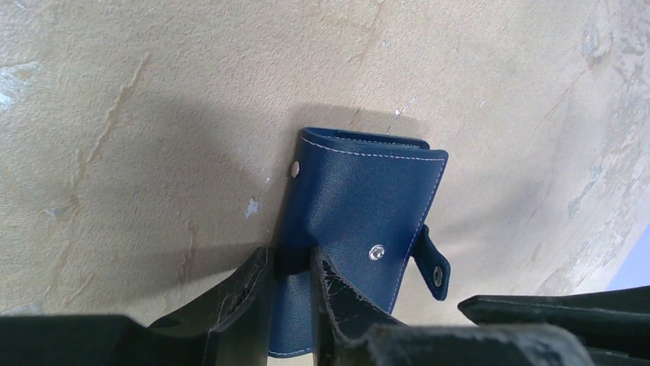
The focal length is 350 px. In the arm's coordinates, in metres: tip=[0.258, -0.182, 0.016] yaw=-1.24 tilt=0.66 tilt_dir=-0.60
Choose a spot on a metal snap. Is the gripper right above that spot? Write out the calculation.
Metal snap: pixel (377, 249)
Spot straight below the gripper: (291, 254)
Gap right in the picture ≈ 0.042 m
Gap up in the picture ≈ -0.007 m
Picture right, in the arm's axes = (cos(yaw), sin(yaw)) = (cos(-1.24), sin(-1.24)) = (0.325, -0.946)
Picture up, in the arm's axes = (-sin(yaw), cos(yaw)) = (0.946, 0.325)
Move = gap right × picture right + gap up × picture up = 0.042 × (0.325, -0.946) + (-0.007) × (0.946, 0.325) = (0.007, -0.042) m
Target = tip + move = (0.258, -0.182) + (0.007, -0.042) = (0.265, -0.224) m
Distance to move = √(0.007² + (-0.042)²) = 0.043 m
Lined up (within 0.02 m)? 0.043 ≥ 0.02, so no
